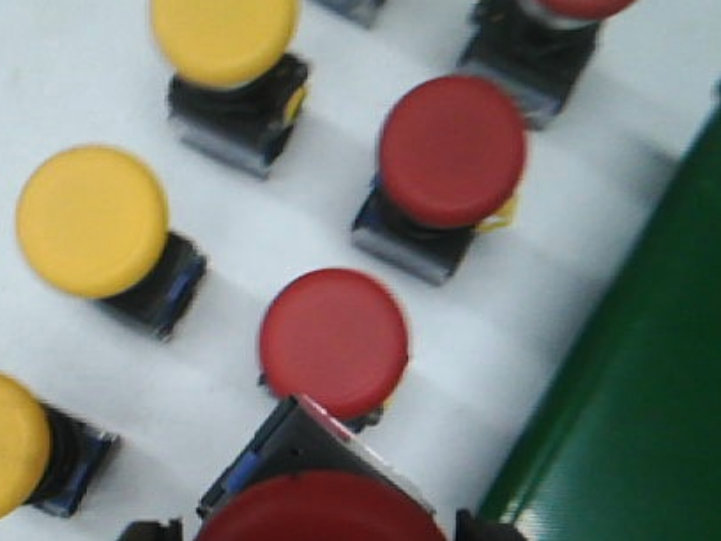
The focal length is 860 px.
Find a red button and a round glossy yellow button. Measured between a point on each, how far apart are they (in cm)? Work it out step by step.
Red button: at (451, 142), depth ≈ 21.8 cm
Round glossy yellow button: at (220, 41), depth ≈ 22.0 cm
Difference in the image plane ≈ 6.4 cm
Depth difference = 22.0 - 21.8 = 0.2 cm
Total distance = √(difference in the image plane² + depth difference²) = √(6.4² + 0.2²) = 6.4 cm
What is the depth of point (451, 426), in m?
0.286
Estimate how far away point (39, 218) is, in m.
0.217
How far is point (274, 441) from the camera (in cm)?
15.7
